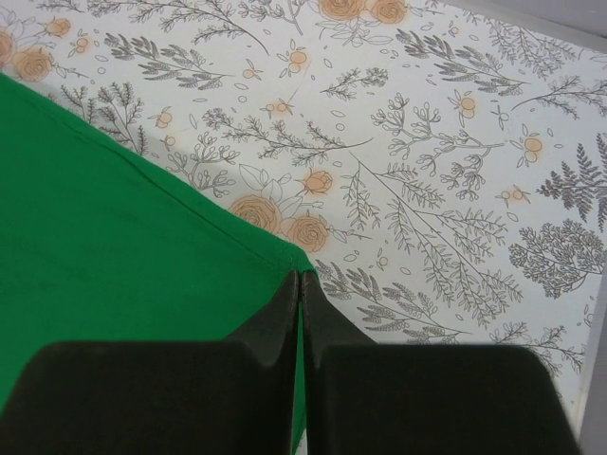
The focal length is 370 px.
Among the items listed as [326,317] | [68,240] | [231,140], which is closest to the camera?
[326,317]

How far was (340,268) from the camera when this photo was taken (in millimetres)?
260

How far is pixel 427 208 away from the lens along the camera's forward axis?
270 millimetres

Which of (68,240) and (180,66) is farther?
(180,66)

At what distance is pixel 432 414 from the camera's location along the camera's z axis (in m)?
0.03

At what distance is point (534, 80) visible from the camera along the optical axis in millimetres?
293

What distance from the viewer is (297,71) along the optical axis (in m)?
0.29

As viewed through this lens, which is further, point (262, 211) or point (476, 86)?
point (476, 86)

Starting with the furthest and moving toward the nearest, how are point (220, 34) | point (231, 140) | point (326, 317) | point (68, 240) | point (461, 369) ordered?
point (220, 34) → point (231, 140) → point (68, 240) → point (326, 317) → point (461, 369)

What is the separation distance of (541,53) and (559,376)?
248 mm

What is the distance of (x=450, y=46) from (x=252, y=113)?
17.0 centimetres

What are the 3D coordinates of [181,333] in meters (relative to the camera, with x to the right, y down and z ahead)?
(-0.078, 0.065, 0.238)

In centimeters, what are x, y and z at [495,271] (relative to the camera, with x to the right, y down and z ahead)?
(13.5, 2.8, 26.0)

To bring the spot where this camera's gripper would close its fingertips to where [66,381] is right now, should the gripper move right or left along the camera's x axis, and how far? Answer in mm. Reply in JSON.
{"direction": "left", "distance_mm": 19}

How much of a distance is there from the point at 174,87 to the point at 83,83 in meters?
0.07

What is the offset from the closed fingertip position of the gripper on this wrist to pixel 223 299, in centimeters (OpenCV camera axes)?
(-5.0, 2.4, 9.1)

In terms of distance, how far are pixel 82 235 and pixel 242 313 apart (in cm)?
12.0

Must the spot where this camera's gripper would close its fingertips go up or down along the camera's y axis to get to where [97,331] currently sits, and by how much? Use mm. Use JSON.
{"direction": "down", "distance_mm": 45}

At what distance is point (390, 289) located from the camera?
0.844ft

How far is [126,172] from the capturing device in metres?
0.25

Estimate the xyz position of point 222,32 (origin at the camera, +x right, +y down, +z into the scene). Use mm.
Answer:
(-67, -163, 303)

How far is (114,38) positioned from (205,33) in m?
0.07

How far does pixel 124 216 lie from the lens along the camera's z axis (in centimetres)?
24.8

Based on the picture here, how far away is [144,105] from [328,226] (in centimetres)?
17.1

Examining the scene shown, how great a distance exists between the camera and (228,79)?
11.55 inches

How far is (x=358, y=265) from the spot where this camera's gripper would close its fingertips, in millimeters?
119

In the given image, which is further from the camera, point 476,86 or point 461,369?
point 476,86
